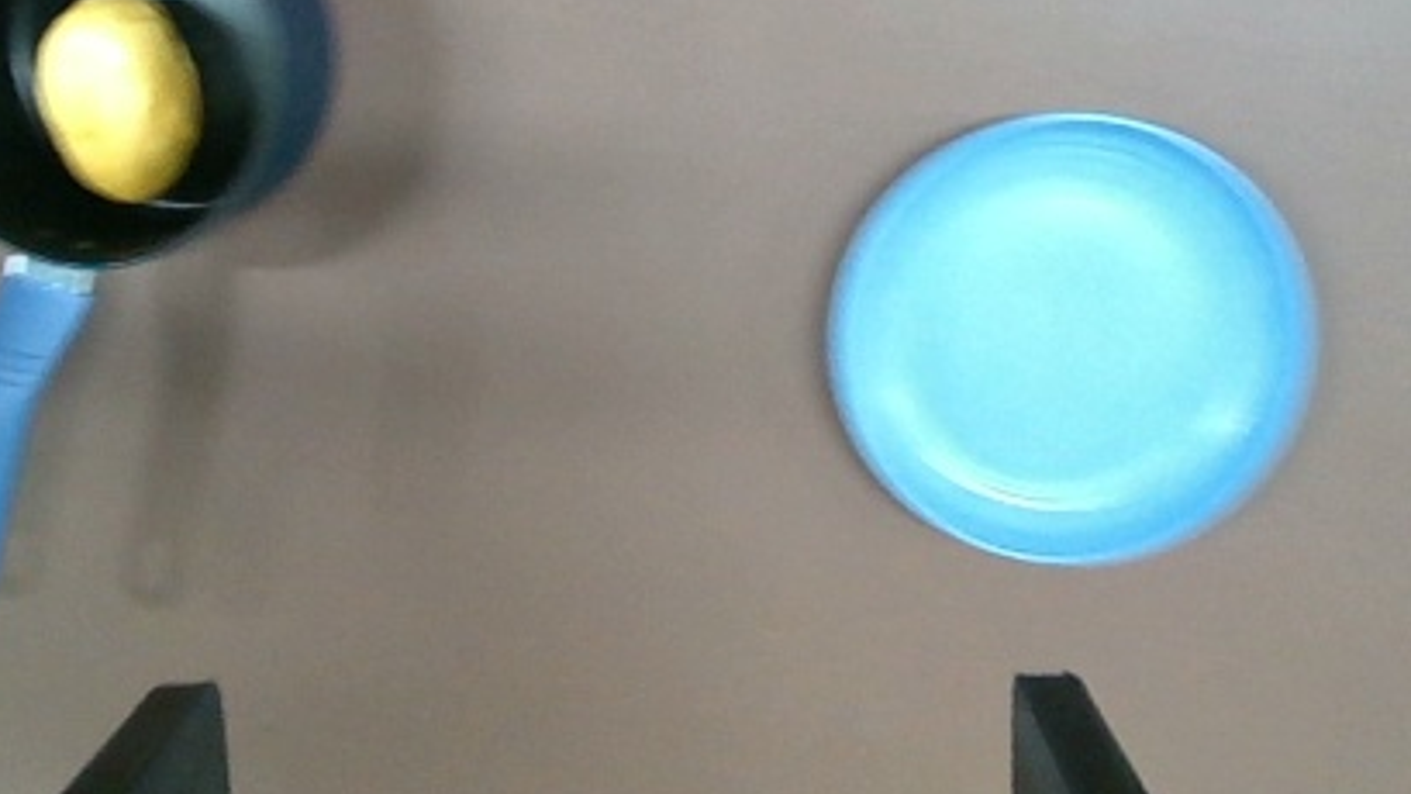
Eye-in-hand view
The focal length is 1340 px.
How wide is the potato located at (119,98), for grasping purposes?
About 69 millimetres
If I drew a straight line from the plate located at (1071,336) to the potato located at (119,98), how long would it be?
About 421 millimetres
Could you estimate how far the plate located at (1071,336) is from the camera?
About 582 millimetres
